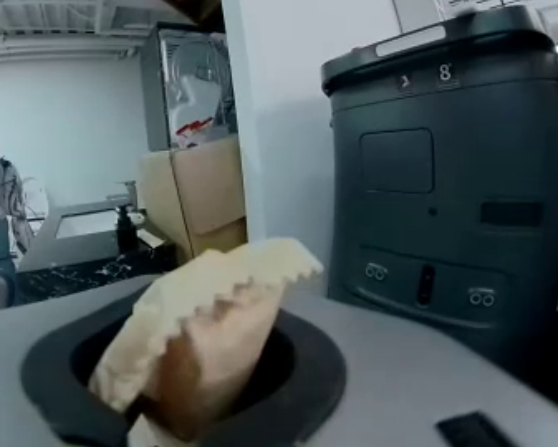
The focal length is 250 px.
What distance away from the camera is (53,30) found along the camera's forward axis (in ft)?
5.028

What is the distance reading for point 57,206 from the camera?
2.210m

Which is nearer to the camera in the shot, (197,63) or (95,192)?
(197,63)

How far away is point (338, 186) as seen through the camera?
26.19 inches

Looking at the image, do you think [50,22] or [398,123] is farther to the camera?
[50,22]

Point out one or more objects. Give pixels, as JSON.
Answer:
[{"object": "dark grey bin", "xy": [454, 189]}, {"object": "cream paper wrapper", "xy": [204, 326]}]

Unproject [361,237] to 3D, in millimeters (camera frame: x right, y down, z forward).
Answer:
(194, 36, 629)

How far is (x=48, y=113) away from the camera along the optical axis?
1874 mm

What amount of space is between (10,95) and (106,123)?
1.294 m

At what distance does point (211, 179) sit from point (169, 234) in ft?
0.942

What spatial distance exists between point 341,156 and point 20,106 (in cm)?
337.5

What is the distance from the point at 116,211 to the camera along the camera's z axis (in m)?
1.215

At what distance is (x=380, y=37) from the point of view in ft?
3.724

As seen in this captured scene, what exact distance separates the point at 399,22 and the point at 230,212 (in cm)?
164.4

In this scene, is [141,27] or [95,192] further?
[95,192]

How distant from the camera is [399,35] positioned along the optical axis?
365 mm

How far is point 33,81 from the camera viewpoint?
1.635 meters

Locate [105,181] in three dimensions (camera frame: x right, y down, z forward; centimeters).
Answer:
(-208.1, -42.2, 252.6)
